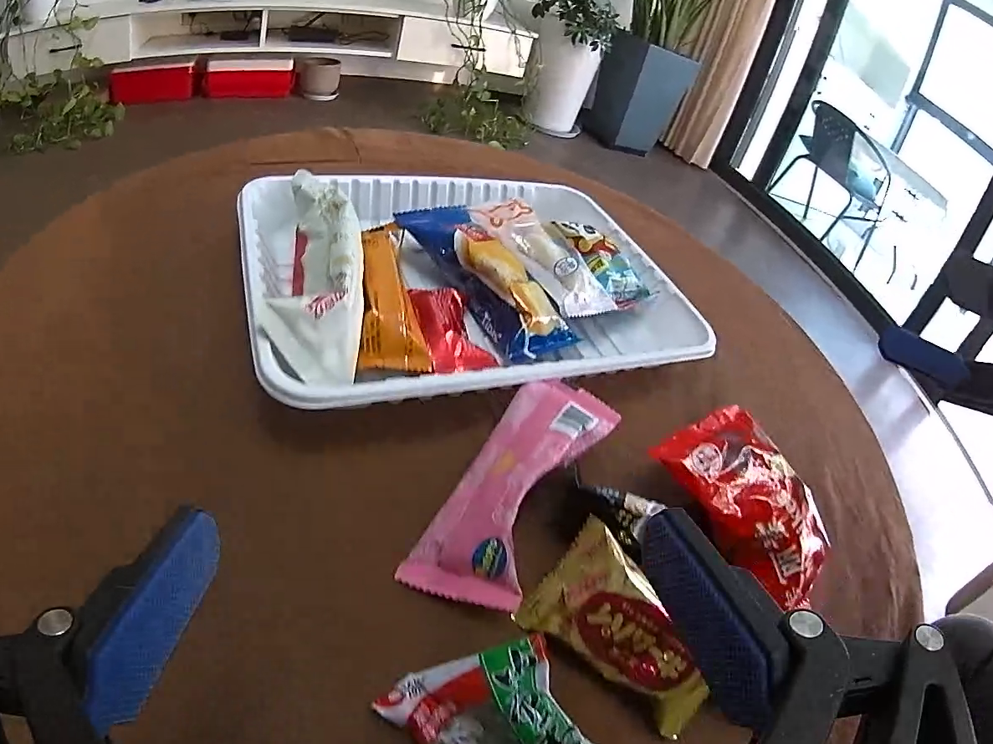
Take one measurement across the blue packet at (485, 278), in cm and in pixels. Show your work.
Real span ≈ 4.1 cm
Endpoints: (465, 295), (514, 256)
Apparent span = √((514 - 465)² + (295 - 256)²) = 63 px
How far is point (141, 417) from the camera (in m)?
0.230
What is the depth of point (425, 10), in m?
1.601
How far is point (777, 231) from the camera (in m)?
2.076
